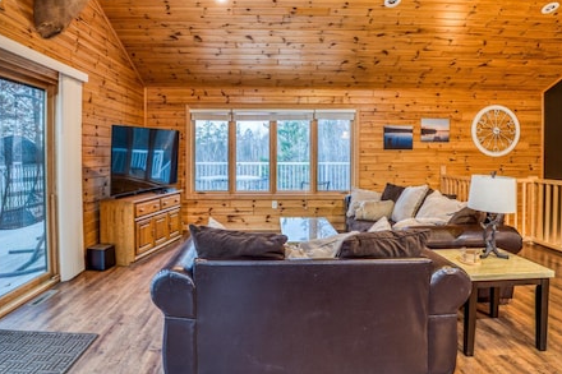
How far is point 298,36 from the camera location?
15.6 feet

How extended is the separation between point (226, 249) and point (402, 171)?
15.7 ft

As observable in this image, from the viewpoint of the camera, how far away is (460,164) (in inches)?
247

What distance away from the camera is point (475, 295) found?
2503mm

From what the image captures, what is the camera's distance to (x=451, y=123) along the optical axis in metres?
6.18

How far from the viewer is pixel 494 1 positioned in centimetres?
428

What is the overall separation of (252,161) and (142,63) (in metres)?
2.29

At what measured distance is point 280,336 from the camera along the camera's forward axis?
2.13 m

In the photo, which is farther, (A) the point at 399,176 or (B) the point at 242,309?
(A) the point at 399,176

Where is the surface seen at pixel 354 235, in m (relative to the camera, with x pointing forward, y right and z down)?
(2.24, 0.44, 0.28)

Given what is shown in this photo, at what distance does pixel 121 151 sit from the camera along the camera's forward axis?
4550 mm

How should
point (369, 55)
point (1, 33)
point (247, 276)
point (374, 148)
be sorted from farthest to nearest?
1. point (374, 148)
2. point (369, 55)
3. point (1, 33)
4. point (247, 276)

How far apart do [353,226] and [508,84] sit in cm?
376

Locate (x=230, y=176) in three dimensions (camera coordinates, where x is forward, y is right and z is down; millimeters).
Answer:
(6186, -856, -190)

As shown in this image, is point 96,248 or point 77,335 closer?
point 77,335

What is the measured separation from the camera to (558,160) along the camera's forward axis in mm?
5996

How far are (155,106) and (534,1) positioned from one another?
5446mm

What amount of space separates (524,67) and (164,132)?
5520 mm

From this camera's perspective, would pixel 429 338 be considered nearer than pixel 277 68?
Yes

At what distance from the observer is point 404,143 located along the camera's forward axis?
6.15 metres

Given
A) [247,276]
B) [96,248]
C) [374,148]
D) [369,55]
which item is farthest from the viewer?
[374,148]

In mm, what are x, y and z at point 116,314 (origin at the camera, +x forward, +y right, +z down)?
(3169, -1388, 1066)

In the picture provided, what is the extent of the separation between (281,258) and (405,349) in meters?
0.87
